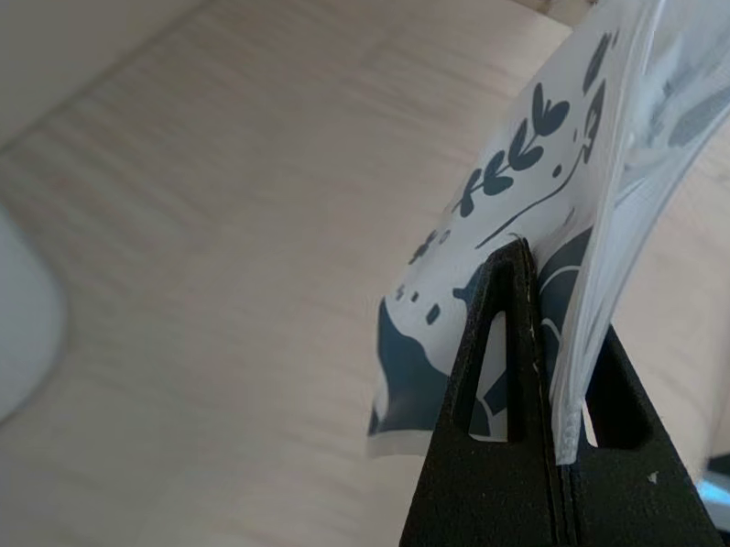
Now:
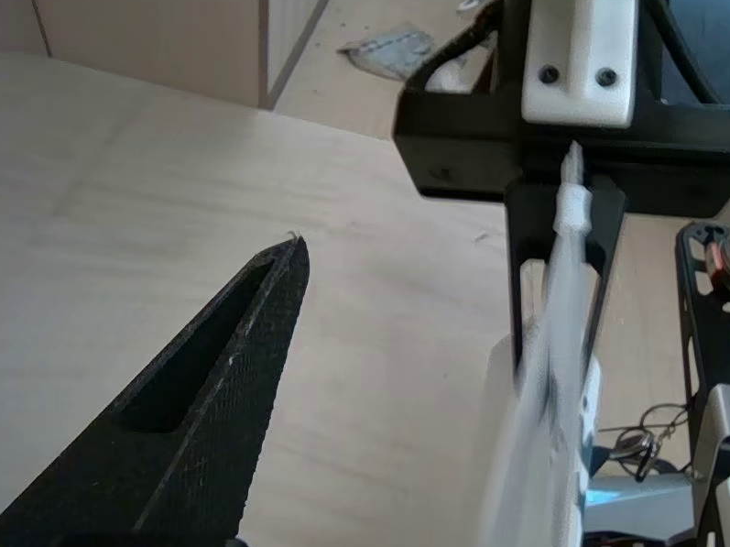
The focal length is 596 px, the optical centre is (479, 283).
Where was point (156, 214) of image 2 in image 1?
[436, 82]
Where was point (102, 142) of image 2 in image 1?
[405, 14]
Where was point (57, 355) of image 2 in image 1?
[342, 172]
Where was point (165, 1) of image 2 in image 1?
out of view
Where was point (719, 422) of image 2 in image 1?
out of view
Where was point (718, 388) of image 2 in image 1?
out of view
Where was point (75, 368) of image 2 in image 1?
[353, 186]
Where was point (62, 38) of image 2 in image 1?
out of view
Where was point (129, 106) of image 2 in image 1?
out of view
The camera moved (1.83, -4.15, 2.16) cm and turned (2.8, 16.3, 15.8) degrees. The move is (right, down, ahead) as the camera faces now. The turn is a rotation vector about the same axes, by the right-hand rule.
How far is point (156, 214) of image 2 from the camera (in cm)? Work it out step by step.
Match in image 1: (436, 82)
Lens distortion: small
Corrected for the turn = (436, 82) rotated by (-2.8, -16.3, -15.8) degrees = (207, 144)
Disparity in y = 144 − 214 = -70 px
Pixels from centre = 144 − 283 = -139 px
Depth = (focal length × move down − pixels from centre × move ahead) / disparity = (596 × (-4.15) − (-139) × 2.16) / (-70) = (-2473.4 − (-300.24)) / (-70) = -2173.16 / (-70) = 31.0 cm
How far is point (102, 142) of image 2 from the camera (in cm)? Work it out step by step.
Match in image 1: (405, 14)
Lens distortion: small
Corrected for the turn = (405, 14) rotated by (-2.8, -16.3, -15.8) degrees = (152, 81)
Disparity in y = 81 − 142 = -61 px
Pixels from centre = 81 − 283 = -202 px
Depth = (focal length × move down − pixels from centre × move ahead) / disparity = (596 × (-4.15) − (-202) × 2.16) / (-61) = (-2473.4 − (-436.32)) / (-61) = -2037.08 / (-61) = 33.4 cm
